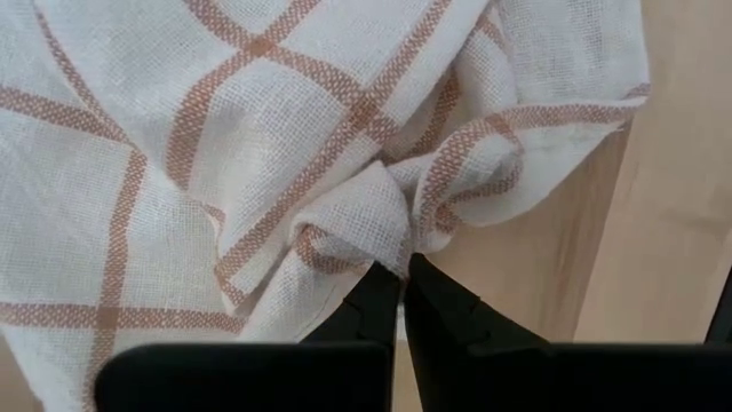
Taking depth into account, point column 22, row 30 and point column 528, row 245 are 18.5 centimeters apart.
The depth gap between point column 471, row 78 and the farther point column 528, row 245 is 3.2 centimeters.
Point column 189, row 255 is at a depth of 12.9 centimeters.
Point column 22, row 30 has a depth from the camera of 11.0 centimeters.
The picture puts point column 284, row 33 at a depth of 10.8 centimeters.
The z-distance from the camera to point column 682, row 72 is 13.1 centimeters.
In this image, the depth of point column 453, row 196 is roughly 11.1 centimeters.
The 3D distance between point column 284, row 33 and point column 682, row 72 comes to 13.8 centimeters.
